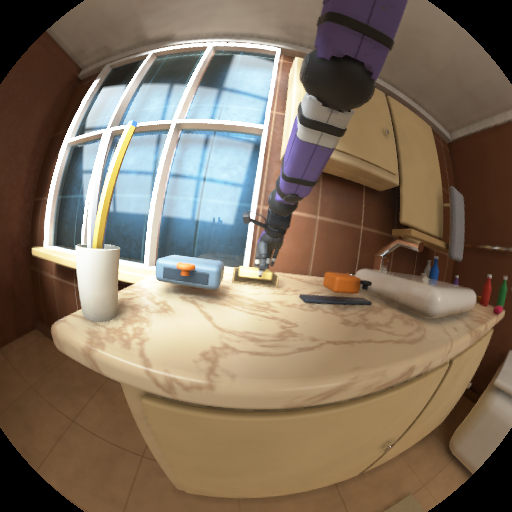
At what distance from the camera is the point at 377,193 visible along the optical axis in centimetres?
94.7

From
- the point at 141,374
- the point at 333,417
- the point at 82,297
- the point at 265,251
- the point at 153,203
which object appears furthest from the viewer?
the point at 153,203

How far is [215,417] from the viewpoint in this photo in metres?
0.190

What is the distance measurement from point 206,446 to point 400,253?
54.63 inches

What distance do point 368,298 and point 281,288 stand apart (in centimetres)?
30.4

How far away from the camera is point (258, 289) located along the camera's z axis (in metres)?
0.515

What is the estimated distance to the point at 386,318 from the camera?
34.7 cm

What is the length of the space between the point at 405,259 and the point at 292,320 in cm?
120.5

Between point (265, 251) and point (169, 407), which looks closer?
point (169, 407)

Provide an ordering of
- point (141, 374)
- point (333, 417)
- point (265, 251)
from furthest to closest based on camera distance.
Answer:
point (265, 251) → point (333, 417) → point (141, 374)

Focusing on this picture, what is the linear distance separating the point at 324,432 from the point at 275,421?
12.4 centimetres

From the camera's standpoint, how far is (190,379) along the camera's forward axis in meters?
0.142

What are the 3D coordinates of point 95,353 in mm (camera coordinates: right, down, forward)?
(-175, 106, 128)

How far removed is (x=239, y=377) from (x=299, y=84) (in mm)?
1154

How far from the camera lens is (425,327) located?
27.8 centimetres

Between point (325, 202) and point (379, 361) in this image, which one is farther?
point (325, 202)

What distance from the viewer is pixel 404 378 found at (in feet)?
0.543

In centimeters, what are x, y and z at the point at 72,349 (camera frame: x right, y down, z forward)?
(-21.8, 11.1, 12.2)

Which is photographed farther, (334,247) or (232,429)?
(334,247)

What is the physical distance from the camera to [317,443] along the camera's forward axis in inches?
8.54

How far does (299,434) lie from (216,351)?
0.229 meters

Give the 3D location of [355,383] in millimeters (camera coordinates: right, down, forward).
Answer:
(113, 145, 155)

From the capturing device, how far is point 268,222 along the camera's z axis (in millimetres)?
477
